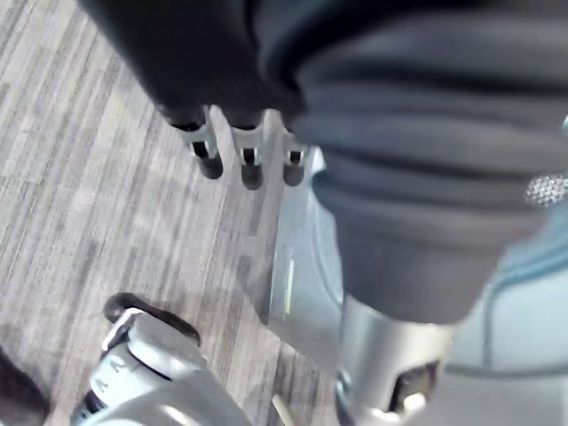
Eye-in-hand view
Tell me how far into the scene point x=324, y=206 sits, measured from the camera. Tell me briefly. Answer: From the viewpoint of this photo, point x=324, y=206 is 6.2 centimeters away.
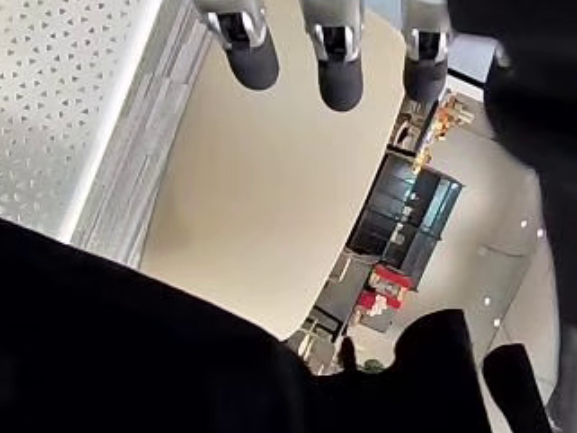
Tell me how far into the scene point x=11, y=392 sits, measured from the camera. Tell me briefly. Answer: From the viewpoint of this photo, point x=11, y=392 is 15.7 centimeters away.
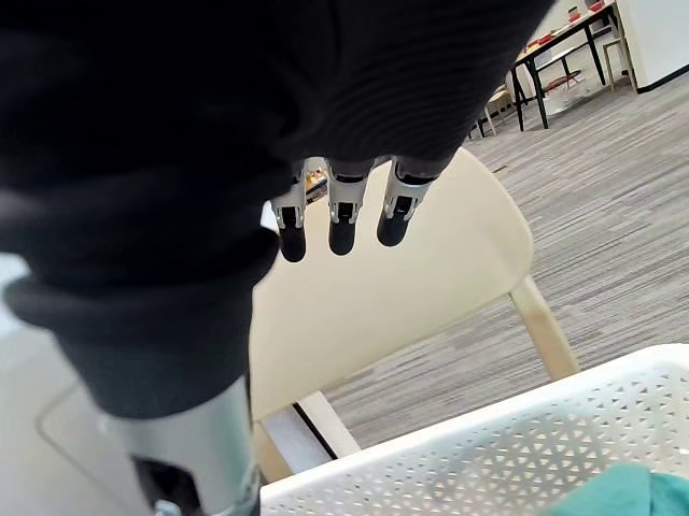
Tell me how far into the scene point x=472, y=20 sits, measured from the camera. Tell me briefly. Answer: From the viewpoint of this photo, point x=472, y=20 is 4.8 centimeters away.
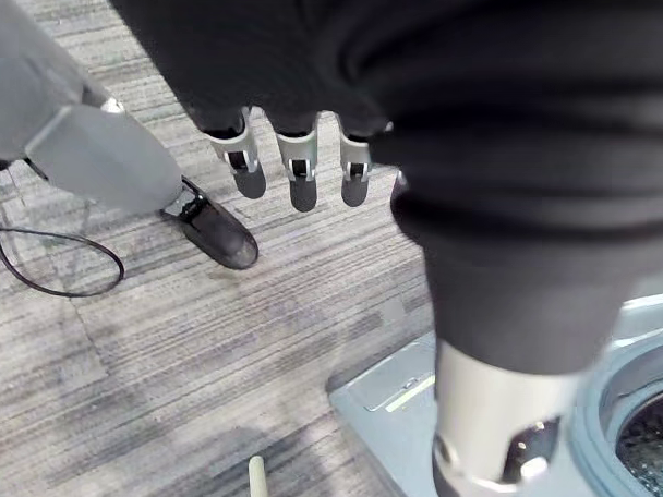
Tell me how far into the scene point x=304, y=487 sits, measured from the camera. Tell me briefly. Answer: From the viewpoint of this photo, point x=304, y=487 is 55.2 centimeters away.
